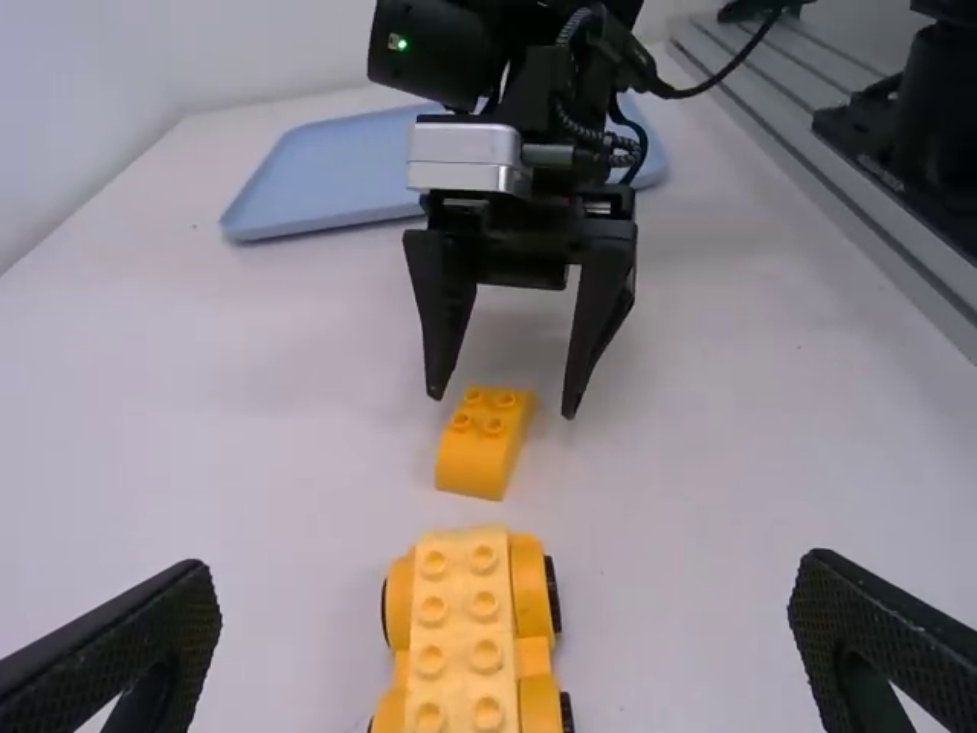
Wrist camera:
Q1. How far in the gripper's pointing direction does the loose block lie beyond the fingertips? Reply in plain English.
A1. That'd be 15.2 cm.

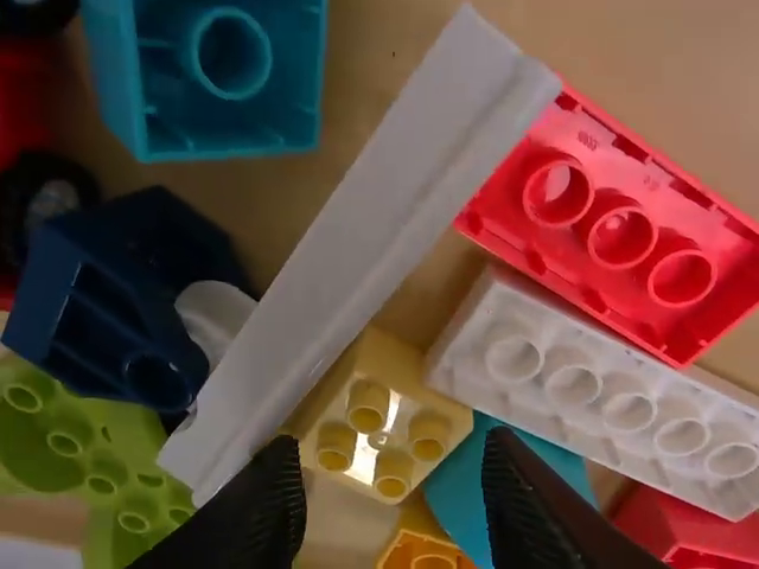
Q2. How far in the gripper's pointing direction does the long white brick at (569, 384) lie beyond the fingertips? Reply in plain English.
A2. That'd be 1.7 cm.

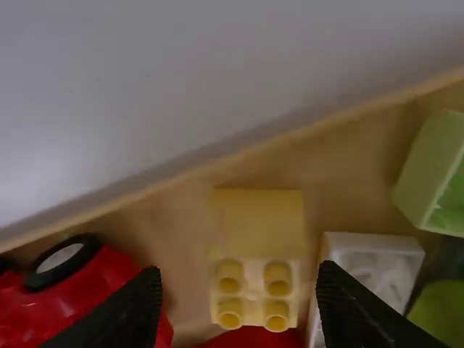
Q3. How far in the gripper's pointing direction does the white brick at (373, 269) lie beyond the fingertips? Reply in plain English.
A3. That'd be 0.9 cm.

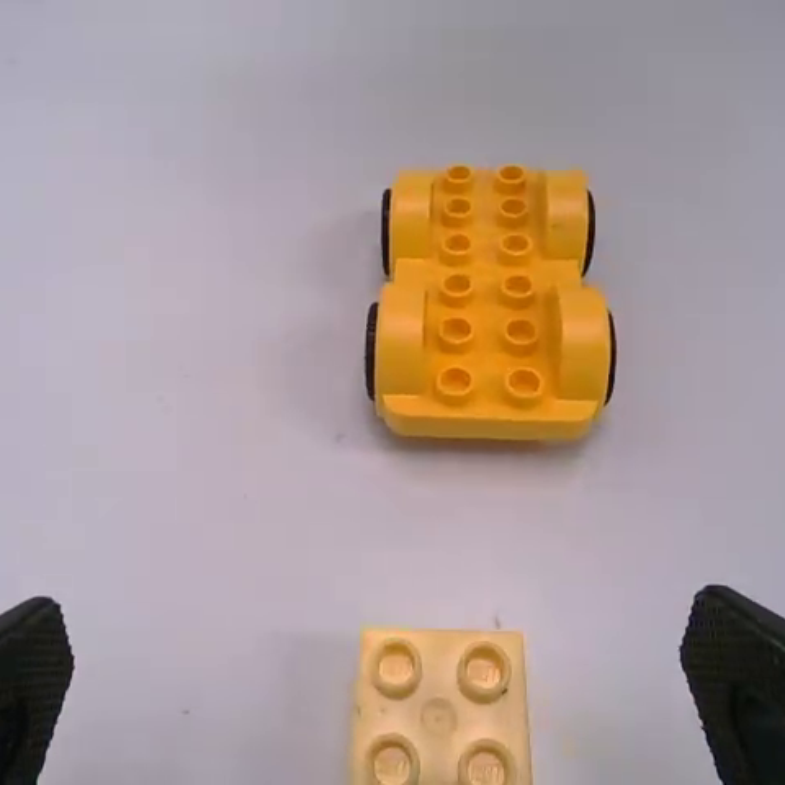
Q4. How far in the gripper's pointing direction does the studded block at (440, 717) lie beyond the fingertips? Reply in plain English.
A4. That'd be 0.6 cm.

